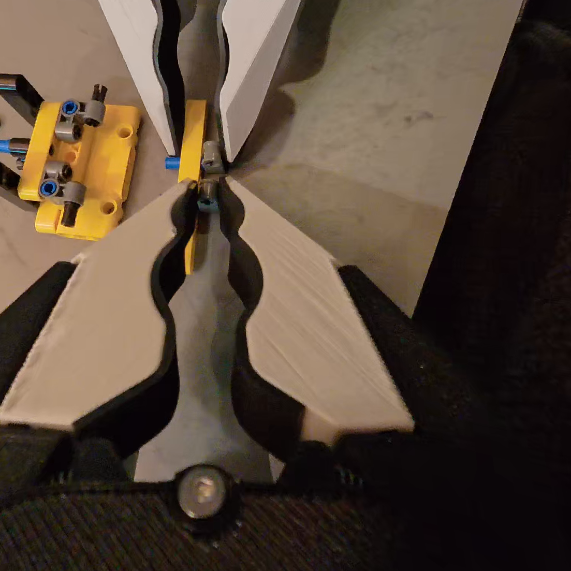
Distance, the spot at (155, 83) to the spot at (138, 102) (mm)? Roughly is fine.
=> 37 mm
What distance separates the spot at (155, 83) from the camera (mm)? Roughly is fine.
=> 130 mm
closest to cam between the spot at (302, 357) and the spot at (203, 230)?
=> the spot at (302, 357)
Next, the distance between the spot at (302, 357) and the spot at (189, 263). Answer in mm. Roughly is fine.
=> 83 mm
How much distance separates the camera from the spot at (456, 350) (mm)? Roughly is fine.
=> 154 mm
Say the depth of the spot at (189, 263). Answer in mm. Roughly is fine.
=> 149 mm
